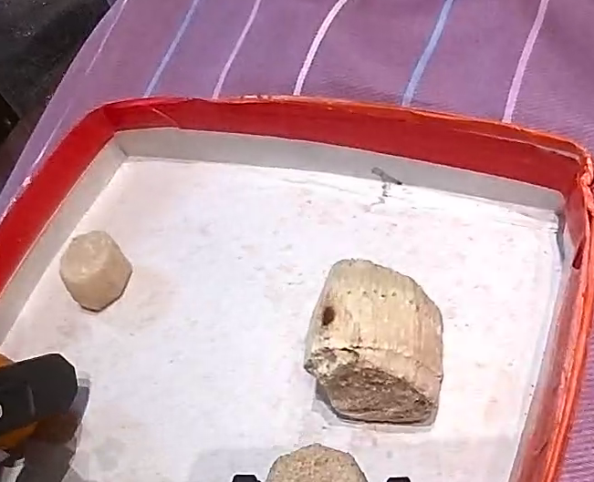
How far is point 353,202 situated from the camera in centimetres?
19.2

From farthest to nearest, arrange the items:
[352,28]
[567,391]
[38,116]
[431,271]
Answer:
[38,116], [352,28], [431,271], [567,391]

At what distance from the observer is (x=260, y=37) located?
0.244m

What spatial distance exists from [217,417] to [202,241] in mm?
70

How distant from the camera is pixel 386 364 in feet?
0.388

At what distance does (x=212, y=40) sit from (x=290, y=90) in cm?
6.1

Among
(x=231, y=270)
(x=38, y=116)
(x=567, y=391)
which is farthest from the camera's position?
(x=38, y=116)

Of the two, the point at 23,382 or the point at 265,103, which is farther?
the point at 265,103

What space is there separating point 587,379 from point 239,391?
0.098m

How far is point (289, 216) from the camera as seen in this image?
196 millimetres

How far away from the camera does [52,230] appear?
222 mm

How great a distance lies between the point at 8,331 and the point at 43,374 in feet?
0.225

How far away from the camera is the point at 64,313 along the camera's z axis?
200mm

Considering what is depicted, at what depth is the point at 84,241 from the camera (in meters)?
0.193

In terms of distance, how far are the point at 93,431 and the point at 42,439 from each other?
0.022 meters

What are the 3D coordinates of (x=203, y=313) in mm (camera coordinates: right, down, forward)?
(-30, 23, 179)

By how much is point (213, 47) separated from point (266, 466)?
0.194m

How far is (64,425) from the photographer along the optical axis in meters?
0.167

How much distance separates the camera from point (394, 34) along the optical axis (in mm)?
225

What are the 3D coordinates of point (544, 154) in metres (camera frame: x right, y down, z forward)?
(0.072, -0.028, 0.153)

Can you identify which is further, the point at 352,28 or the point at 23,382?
the point at 352,28

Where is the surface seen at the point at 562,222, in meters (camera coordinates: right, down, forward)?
(0.083, -0.008, 0.163)
